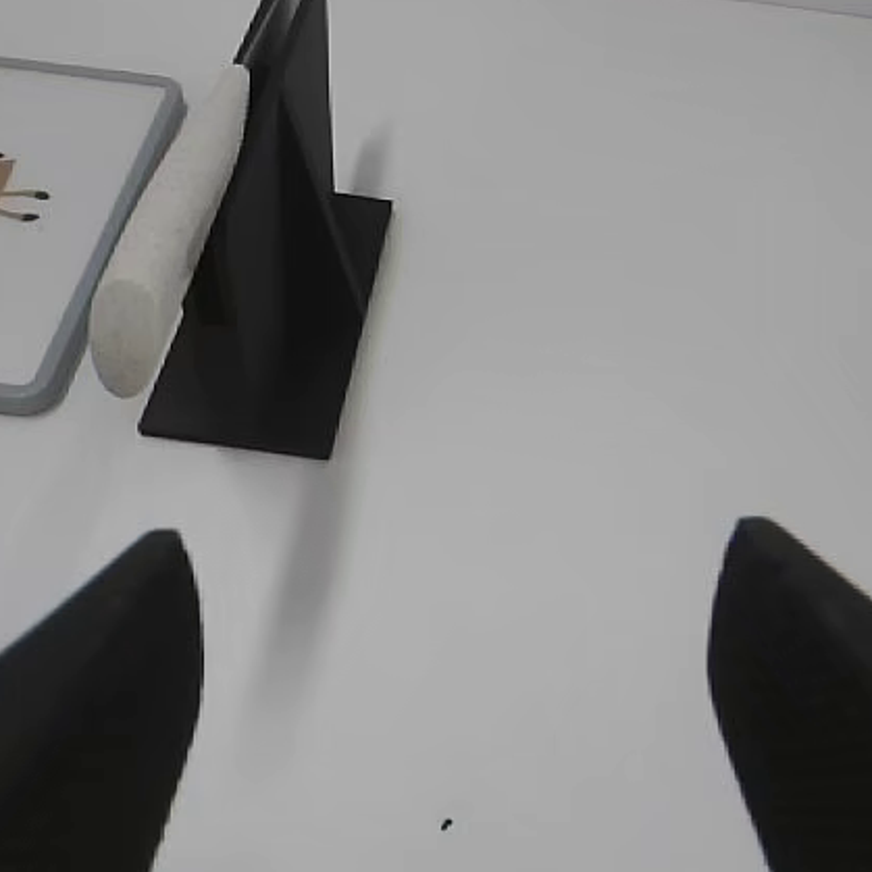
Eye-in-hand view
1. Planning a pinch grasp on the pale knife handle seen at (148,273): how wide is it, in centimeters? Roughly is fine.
2
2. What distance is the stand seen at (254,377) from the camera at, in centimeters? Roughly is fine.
39
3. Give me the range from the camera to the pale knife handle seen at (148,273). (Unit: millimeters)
264
